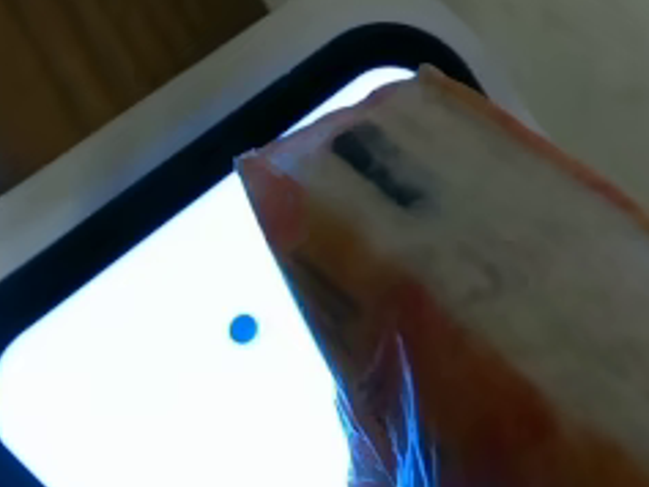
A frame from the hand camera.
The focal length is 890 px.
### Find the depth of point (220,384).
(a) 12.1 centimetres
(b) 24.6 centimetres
a

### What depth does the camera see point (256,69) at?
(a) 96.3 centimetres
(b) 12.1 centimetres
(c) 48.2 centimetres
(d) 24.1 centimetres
b

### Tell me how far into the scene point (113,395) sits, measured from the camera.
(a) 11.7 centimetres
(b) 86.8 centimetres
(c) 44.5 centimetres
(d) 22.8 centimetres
a

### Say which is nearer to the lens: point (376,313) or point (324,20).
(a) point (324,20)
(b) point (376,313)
b

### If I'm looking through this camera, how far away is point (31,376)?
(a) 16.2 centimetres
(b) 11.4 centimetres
b

